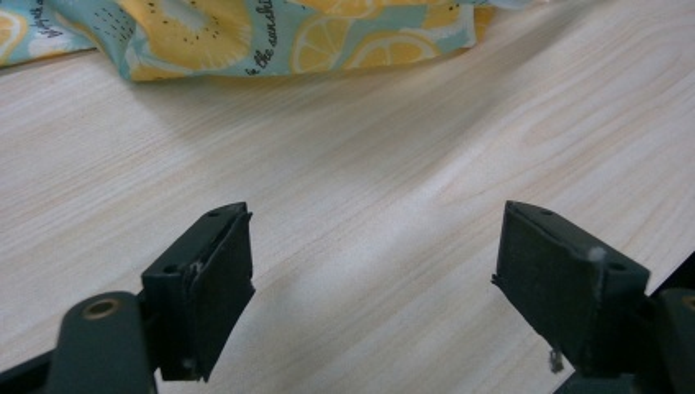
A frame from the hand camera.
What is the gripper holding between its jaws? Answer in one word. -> Nothing
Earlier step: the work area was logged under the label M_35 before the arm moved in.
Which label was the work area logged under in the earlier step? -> M_35
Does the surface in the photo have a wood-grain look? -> Yes, it does.
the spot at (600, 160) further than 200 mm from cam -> no
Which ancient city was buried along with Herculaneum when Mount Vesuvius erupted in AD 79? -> The Roman city of Pompeii was buried in that eruption.
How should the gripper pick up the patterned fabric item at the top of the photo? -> Pinch a raised fold of the fabric gently and lift it slowly so it doesn't slip or snag.
